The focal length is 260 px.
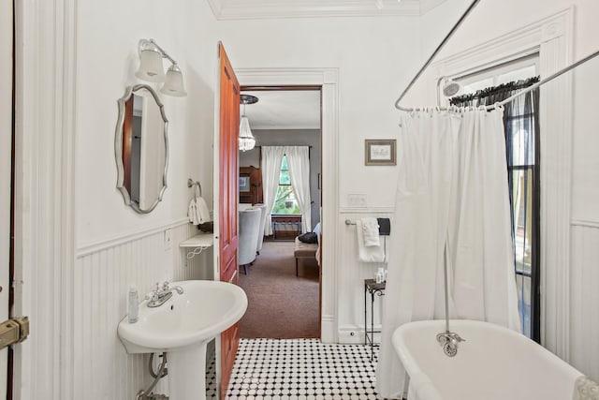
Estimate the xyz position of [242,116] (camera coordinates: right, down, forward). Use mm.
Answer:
(-1024, -1507, 4684)

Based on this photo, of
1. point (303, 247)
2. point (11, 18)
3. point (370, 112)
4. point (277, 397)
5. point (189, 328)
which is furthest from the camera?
point (303, 247)

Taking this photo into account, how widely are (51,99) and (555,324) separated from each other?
2580 millimetres

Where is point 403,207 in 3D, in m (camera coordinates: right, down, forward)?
(0.58, 0.04, 1.44)

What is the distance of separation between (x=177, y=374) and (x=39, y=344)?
1.90 ft

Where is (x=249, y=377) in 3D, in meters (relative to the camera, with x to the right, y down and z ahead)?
(-0.37, 1.30, 1.89)

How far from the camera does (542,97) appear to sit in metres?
1.54

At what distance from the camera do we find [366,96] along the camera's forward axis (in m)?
2.26

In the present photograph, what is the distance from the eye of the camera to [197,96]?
1958mm

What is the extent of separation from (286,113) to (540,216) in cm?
447

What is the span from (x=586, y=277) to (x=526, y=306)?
0.39 m

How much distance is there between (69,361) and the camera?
2.86 ft

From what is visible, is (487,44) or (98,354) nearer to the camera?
(98,354)

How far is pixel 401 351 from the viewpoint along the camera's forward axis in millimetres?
1184

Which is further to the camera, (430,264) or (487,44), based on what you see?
(487,44)

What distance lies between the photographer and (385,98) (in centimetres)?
226

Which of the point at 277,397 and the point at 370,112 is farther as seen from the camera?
the point at 370,112

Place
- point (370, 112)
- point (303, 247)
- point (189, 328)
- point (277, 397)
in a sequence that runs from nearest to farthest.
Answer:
point (189, 328) < point (277, 397) < point (370, 112) < point (303, 247)

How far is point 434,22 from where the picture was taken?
83.9 inches

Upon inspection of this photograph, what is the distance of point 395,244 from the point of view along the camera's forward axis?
1457mm

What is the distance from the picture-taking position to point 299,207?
21.1ft

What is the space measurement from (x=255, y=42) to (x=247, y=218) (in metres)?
2.43

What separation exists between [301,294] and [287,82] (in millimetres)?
2493
